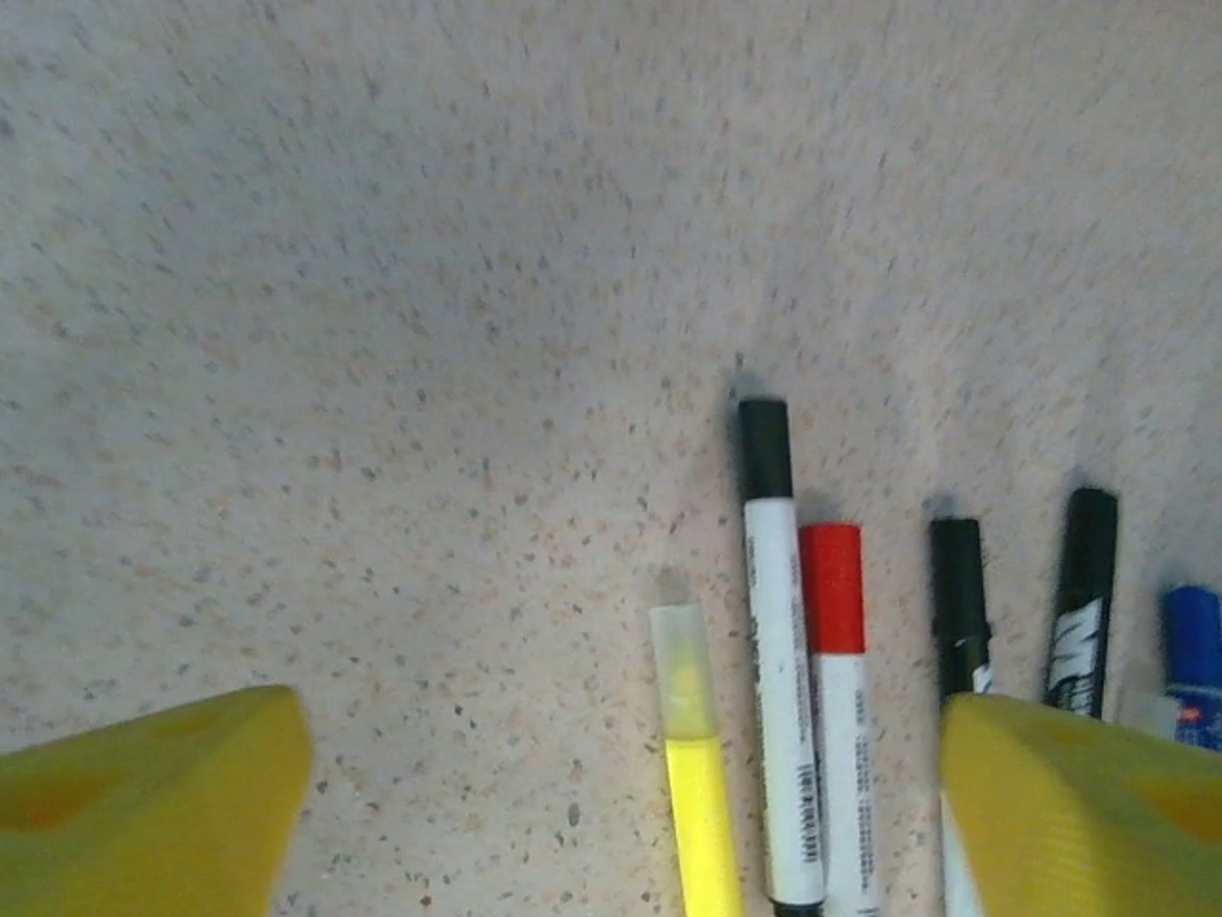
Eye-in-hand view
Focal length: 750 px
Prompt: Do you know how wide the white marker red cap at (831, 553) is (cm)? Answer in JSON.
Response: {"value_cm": 1.6}

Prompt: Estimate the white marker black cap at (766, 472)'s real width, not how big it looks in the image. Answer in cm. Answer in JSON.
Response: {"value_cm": 1.3}

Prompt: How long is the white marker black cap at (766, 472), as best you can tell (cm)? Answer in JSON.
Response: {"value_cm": 3.0}

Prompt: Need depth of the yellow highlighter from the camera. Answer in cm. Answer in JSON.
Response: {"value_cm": 19.3}

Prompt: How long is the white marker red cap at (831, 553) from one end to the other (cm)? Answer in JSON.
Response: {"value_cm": 3.7}

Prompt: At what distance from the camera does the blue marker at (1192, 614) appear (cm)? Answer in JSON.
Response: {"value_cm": 25.1}

